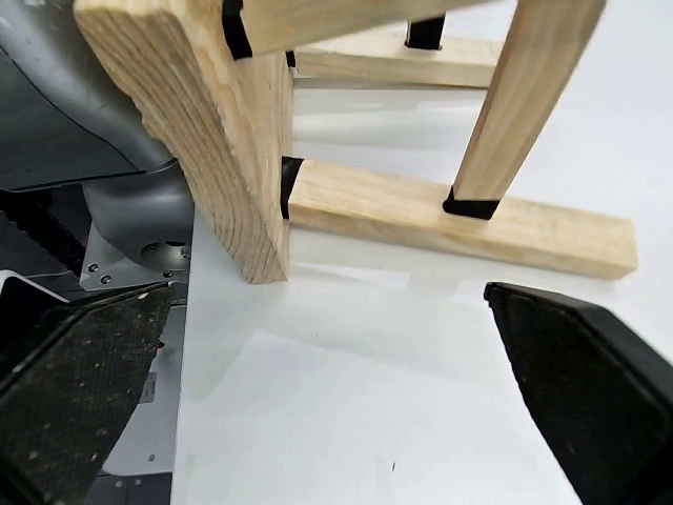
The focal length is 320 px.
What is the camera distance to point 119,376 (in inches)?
3.12

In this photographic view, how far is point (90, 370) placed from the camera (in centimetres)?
7.2
